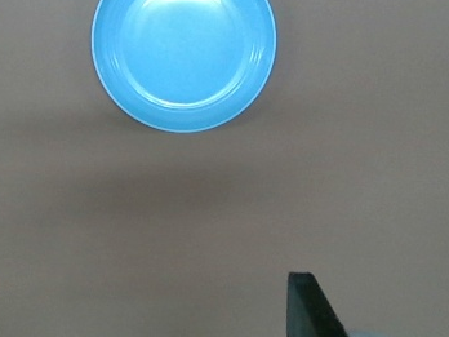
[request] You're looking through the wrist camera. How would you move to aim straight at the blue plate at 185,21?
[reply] Just 23 mm right and 108 mm up.
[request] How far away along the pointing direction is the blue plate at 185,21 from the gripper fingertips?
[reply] Close to 396 mm.
